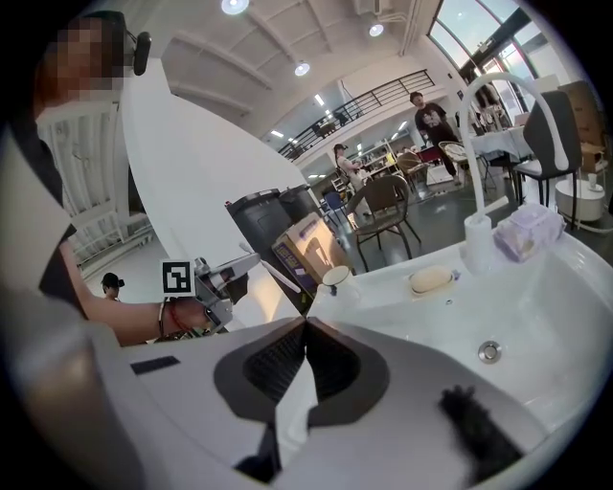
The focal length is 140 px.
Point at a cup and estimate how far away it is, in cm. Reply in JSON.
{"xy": [334, 278], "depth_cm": 35.2}
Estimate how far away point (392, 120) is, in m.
3.897
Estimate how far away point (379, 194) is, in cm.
113.1
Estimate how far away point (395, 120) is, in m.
3.890
